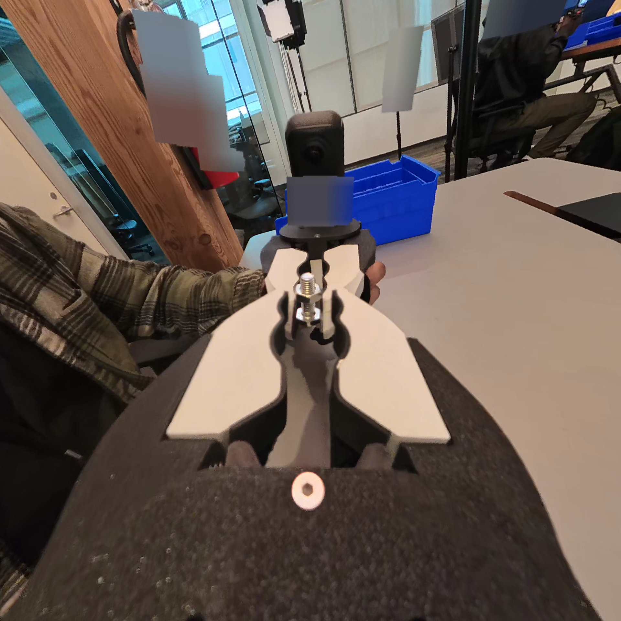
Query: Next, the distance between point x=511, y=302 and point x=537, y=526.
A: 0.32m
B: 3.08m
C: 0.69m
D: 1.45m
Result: A
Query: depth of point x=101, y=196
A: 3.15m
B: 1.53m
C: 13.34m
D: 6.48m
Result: A
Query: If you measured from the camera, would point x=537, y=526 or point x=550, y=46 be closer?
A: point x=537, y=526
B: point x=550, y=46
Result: A
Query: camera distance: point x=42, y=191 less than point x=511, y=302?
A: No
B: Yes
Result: A
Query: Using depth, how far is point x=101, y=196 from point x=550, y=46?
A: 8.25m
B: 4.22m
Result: B
